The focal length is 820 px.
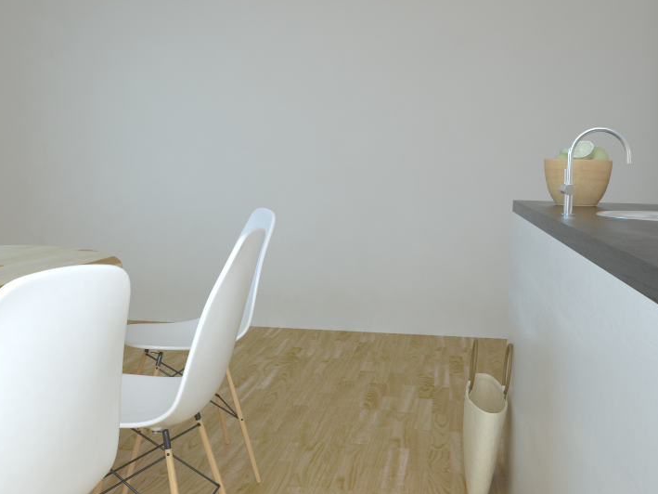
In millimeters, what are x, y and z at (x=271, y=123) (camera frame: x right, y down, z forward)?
(-366, -785, 5238)

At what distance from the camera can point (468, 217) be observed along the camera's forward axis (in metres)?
5.11

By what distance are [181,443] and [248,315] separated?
725 millimetres

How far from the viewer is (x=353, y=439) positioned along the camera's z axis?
3.19 meters

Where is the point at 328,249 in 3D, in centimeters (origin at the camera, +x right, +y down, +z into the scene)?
(-1, 1, 526)

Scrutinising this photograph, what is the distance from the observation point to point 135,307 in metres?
5.48

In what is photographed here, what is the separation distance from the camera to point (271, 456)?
2991 mm

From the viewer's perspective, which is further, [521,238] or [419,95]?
[419,95]

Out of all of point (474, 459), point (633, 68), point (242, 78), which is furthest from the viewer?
point (242, 78)

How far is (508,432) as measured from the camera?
2.75 m

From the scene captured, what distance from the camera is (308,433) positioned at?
3.26 m

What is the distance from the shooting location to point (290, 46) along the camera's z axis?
517 cm

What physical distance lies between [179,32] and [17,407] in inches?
175

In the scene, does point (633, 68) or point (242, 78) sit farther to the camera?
point (242, 78)

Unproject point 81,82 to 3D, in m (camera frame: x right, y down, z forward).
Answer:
(-1.62, -1.08, 5.39)

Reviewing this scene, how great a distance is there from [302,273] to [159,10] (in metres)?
1.92

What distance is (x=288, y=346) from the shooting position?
15.7ft

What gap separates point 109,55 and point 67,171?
0.81 meters

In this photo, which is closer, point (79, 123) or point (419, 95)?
point (419, 95)

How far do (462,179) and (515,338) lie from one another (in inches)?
103

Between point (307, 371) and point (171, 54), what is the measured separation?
2341mm

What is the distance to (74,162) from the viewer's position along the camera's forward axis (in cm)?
545

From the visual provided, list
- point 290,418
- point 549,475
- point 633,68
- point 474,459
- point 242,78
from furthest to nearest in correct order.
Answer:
point 242,78
point 633,68
point 290,418
point 474,459
point 549,475
